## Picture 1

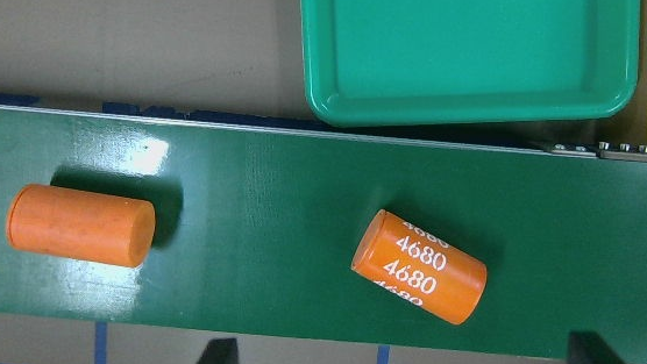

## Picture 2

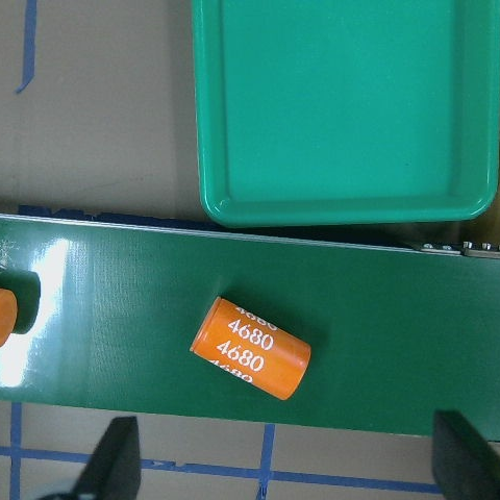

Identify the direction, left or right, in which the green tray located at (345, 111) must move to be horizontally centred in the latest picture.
left
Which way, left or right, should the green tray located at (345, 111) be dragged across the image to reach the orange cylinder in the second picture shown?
left
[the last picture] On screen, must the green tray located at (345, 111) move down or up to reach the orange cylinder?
down
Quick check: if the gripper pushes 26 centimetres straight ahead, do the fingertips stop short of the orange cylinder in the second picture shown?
Nope
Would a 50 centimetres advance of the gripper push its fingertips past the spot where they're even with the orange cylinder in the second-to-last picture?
Yep
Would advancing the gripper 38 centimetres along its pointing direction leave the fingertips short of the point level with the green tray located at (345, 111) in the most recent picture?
Nope
